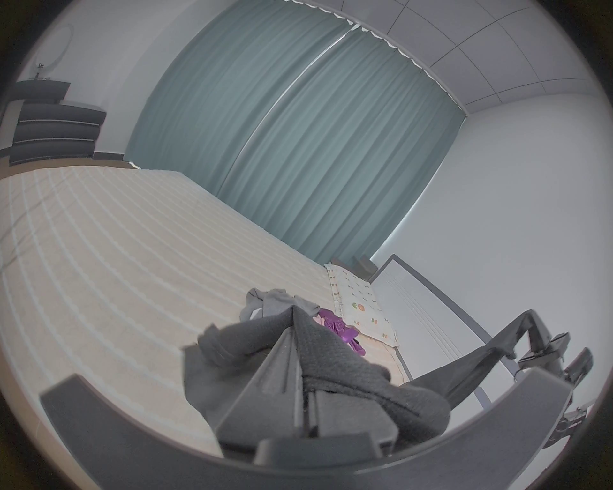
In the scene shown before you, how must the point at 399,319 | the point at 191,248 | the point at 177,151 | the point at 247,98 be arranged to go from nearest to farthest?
the point at 191,248, the point at 399,319, the point at 247,98, the point at 177,151

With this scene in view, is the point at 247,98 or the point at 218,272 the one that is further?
the point at 247,98

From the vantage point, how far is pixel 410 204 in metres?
1.549

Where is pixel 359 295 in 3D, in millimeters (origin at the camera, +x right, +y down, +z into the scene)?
(349, 332, 1029)

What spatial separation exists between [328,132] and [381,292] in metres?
1.475

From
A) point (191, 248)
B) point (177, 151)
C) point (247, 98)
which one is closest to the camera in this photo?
point (191, 248)

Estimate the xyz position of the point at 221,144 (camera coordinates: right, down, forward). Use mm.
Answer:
(-807, -965, 1332)

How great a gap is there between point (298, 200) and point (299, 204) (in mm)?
40

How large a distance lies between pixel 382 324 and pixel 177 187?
1563 millimetres

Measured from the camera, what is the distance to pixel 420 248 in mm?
1161

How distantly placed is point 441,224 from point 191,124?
249.2 cm

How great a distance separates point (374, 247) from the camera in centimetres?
169.9

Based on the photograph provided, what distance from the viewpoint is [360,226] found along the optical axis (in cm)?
162.9

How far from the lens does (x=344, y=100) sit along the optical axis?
1.230 meters

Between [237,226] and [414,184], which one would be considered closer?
[237,226]

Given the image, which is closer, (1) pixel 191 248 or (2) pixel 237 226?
(1) pixel 191 248

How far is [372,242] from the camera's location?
1682 mm

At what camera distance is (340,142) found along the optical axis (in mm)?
1362

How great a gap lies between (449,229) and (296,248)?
4.437 feet

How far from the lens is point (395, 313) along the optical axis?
3.280 feet

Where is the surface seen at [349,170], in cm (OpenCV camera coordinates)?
(40.5, -70.1, 144.7)

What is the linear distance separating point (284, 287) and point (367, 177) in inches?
51.31

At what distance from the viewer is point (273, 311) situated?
1.517 feet
